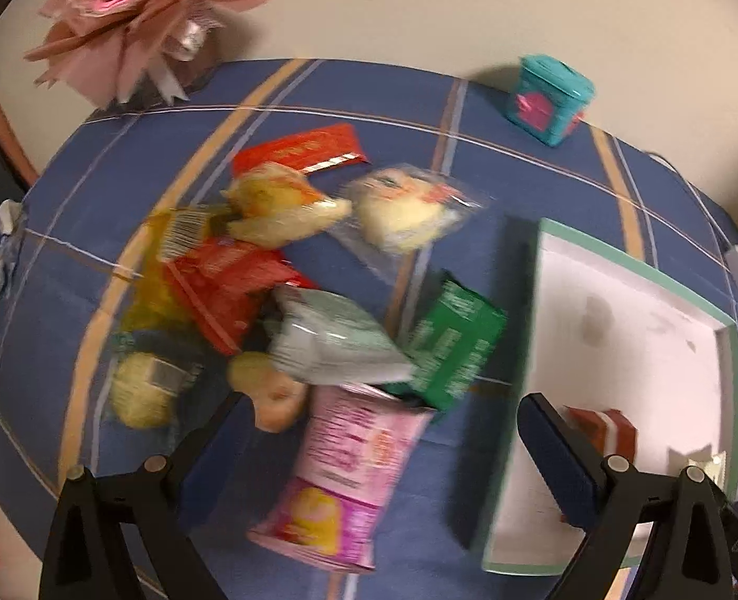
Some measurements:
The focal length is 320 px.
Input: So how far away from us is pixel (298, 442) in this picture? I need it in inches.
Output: 6.6 inches
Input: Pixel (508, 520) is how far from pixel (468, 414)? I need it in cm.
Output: 7.4 centimeters
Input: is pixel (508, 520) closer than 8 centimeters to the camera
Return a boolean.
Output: false
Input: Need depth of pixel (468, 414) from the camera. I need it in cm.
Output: 17.7 centimeters
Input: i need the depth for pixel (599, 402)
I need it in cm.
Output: 17.4 centimeters
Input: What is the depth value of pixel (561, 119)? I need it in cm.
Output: 25.4 centimeters
